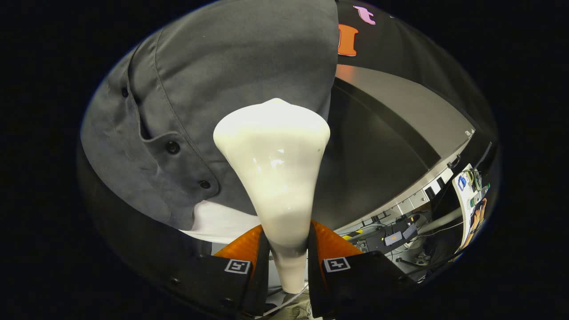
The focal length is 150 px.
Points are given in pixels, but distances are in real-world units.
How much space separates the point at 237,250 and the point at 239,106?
140 millimetres

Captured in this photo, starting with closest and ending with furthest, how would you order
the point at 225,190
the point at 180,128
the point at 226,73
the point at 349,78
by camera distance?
the point at 226,73 < the point at 180,128 < the point at 349,78 < the point at 225,190

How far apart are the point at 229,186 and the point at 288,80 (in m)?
0.186

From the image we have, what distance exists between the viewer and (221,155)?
159 mm

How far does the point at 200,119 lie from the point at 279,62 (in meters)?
0.095

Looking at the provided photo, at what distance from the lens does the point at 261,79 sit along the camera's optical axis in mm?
104

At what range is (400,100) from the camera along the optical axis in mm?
115

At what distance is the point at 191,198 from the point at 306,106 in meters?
0.240

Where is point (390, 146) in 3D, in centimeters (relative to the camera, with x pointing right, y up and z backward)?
(9.4, 2.0, -10.9)

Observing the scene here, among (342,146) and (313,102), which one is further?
(342,146)

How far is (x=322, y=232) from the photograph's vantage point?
0.117m

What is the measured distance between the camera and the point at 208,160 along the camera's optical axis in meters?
0.159

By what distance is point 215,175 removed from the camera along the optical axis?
183 millimetres

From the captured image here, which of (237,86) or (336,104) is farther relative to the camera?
(336,104)

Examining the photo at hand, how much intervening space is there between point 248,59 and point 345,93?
121mm

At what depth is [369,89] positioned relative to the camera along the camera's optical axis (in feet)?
0.424

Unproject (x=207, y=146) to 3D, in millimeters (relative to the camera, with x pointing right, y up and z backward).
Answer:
(-91, 24, -144)

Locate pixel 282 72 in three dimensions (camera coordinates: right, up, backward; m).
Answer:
(-0.006, 0.094, -0.102)

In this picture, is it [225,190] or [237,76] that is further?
[225,190]

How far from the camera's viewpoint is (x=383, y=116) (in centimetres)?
10.9

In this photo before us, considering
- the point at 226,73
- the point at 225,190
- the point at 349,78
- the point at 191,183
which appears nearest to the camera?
the point at 226,73

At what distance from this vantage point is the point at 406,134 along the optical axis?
8.9cm

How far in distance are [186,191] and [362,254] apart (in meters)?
0.246
